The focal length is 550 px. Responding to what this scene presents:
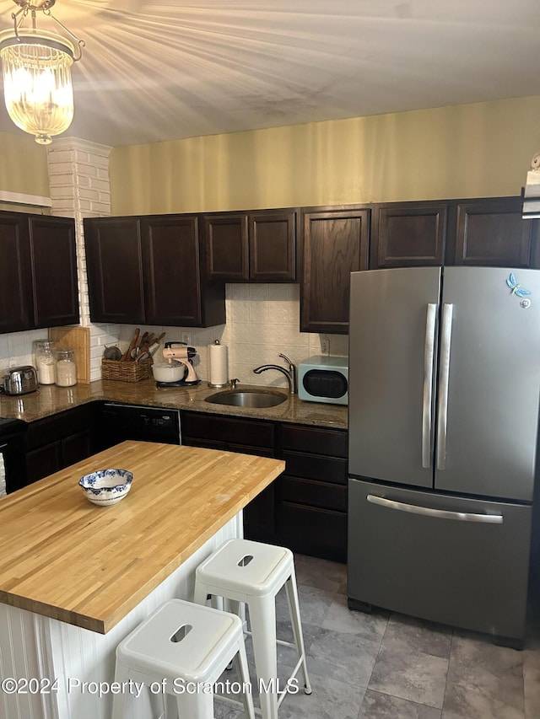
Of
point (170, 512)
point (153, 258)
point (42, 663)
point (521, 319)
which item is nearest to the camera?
point (42, 663)

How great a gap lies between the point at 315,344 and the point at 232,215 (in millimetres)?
1009

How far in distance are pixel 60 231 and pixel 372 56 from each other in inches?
94.1

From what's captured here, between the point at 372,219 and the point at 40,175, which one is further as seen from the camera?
the point at 40,175

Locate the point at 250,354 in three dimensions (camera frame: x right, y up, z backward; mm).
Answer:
(-143, 36, -3941)

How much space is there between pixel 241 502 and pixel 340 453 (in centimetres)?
126

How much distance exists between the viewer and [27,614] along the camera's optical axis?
1.53m

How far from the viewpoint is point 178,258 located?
371cm

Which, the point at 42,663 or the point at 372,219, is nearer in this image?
the point at 42,663

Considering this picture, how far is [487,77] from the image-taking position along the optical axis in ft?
8.81

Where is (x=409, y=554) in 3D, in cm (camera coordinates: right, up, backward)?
(68, -95, -267)

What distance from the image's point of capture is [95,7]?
74.0 inches

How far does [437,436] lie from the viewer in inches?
99.6

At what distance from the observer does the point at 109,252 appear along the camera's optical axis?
3930mm

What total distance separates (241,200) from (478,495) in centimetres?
245

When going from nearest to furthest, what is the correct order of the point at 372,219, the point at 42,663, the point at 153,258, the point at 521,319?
the point at 42,663
the point at 521,319
the point at 372,219
the point at 153,258

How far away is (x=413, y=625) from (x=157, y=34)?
2.90 meters

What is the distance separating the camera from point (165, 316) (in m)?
3.84

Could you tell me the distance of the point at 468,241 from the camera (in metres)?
2.95

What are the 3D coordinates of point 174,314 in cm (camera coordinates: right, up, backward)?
(-66, 31, -380)

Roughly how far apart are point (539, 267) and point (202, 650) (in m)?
2.43

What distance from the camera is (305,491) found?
3254 mm

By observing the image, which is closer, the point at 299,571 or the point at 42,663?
the point at 42,663
